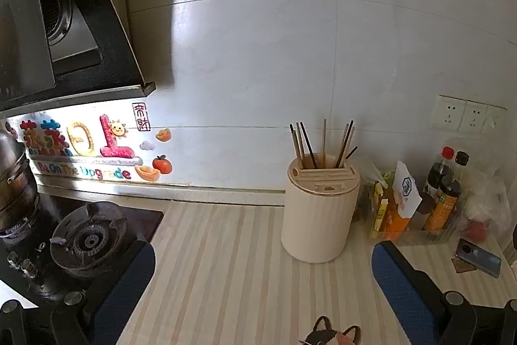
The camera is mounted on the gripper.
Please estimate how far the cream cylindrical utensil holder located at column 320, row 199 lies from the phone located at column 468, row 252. 43.7 centimeters
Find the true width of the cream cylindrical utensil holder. 13.0 centimeters
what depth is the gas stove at 49.8 centimeters
